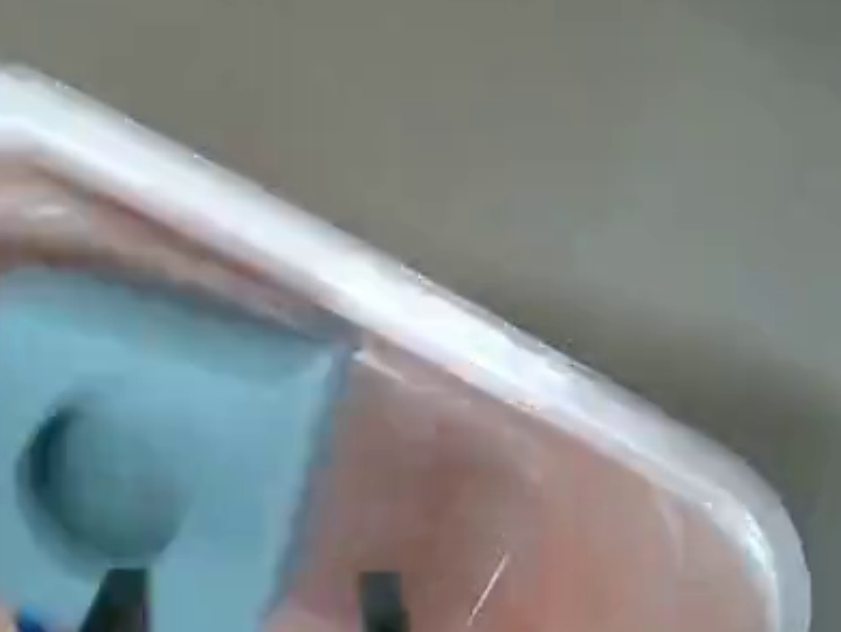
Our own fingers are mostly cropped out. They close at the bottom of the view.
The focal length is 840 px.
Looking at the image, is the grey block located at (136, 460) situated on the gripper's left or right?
left
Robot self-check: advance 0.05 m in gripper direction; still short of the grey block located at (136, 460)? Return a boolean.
True
